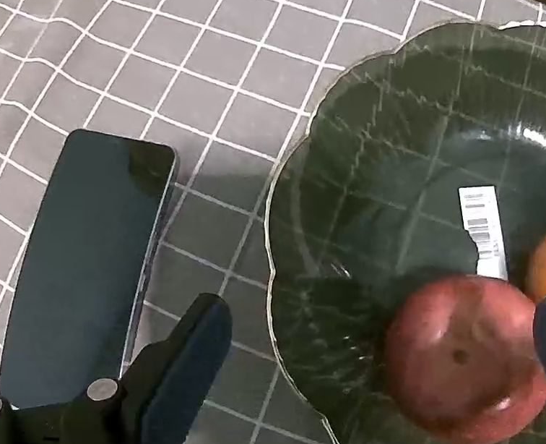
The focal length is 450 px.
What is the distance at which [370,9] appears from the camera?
24.5 centimetres

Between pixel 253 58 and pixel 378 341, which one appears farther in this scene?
pixel 253 58

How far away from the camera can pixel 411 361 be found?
0.151 m

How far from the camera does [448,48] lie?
0.202 m

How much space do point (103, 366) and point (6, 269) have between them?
8.7 centimetres

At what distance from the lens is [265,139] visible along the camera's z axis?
0.796 ft

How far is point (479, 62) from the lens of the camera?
8.20 inches

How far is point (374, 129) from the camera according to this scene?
21.1 cm

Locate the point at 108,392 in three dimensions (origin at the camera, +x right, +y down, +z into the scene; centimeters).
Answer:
(-3.4, 3.3, 7.9)

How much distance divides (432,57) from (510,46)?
4.8cm

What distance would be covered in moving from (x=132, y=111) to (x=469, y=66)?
19.5cm

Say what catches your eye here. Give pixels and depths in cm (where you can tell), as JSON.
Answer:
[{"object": "dark phone", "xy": [87, 262], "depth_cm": 22.0}, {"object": "dark green glass bowl", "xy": [397, 95]}, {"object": "red apple", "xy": [466, 359], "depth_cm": 14.2}]

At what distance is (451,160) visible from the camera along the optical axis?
22.2cm

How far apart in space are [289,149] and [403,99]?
0.067m

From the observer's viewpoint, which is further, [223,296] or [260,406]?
[223,296]

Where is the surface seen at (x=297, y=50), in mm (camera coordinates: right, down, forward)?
(12, -101, 250)

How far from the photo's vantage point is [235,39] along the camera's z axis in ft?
0.840

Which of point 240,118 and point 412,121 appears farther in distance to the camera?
point 240,118
